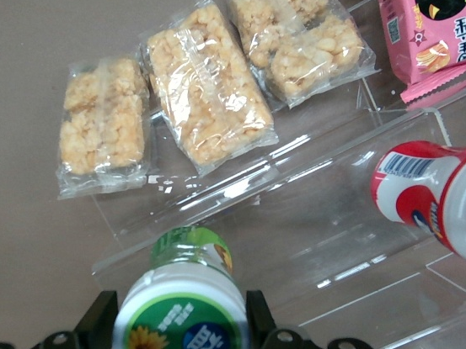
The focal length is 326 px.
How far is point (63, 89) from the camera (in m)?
0.280
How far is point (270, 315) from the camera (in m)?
0.121
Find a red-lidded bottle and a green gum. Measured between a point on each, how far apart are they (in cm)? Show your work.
Red-lidded bottle: at (421, 193), depth ~ 15.1 cm
Green gum: at (182, 330), depth ~ 12.4 cm
Gap across the image ~ 12.2 cm
Depth gap = 15.1 - 12.4 = 2.7 cm
Straight-line distance = sqrt(gap across the image**2 + depth gap**2) = sqrt(12.2**2 + 2.7**2) = 12.5 cm
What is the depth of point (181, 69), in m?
0.239
